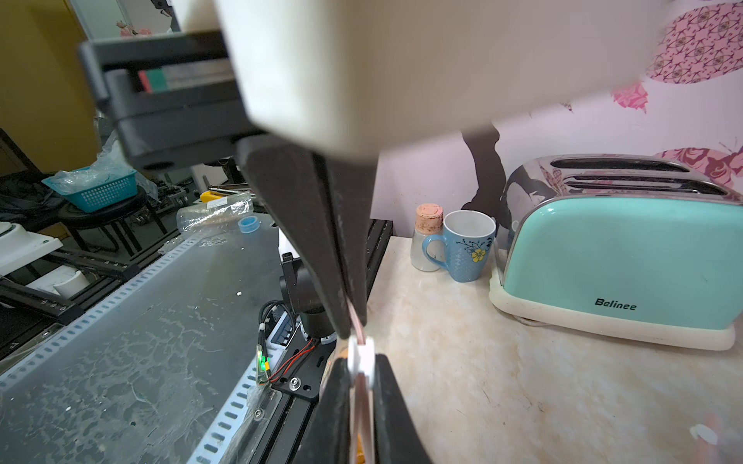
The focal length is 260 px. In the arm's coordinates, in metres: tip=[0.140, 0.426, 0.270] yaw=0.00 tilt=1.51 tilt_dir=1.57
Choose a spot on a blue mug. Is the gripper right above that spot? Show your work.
Blue mug: pixel (468, 236)
Spot straight below the gripper: (364, 371)
Gap right in the image ≈ 0.173 m
Gap up in the image ≈ 0.321 m
Image right, in the arm's axes = (cos(yaw), sin(yaw)) = (cos(0.00), sin(0.00)) = (1.000, 0.000)
Image up, in the arm's axes = (-sin(yaw), cos(yaw)) = (0.000, 1.000)
Move = gap right · image right + gap up · image up = 0.173 · (1.000, 0.000) + 0.321 · (0.000, 1.000) = (0.173, 0.321) m
Target = tip + move = (0.140, 0.426) + (0.173, 0.321) = (0.313, 0.747) m
Length of the move = √(0.173² + 0.321²) = 0.365 m
Lined up (within 0.02 m)? 0.365 ≥ 0.02, so no
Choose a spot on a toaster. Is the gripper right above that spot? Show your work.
Toaster: pixel (617, 247)
Spot straight below the gripper: (364, 371)
Gap right in the image ≈ 0.297 m
Gap up in the image ≈ 0.198 m
Image right, in the arm's axes = (cos(yaw), sin(yaw)) = (cos(0.00), sin(0.00)) = (1.000, 0.000)
Image up, in the arm's axes = (-sin(yaw), cos(yaw)) = (0.000, 1.000)
Move = gap right · image right + gap up · image up = 0.297 · (1.000, 0.000) + 0.198 · (0.000, 1.000) = (0.297, 0.198) m
Target = tip + move = (0.140, 0.426) + (0.297, 0.198) = (0.437, 0.624) m
Length of the move = √(0.297² + 0.198²) = 0.357 m
Lined up (within 0.02 m)? 0.357 ≥ 0.02, so no
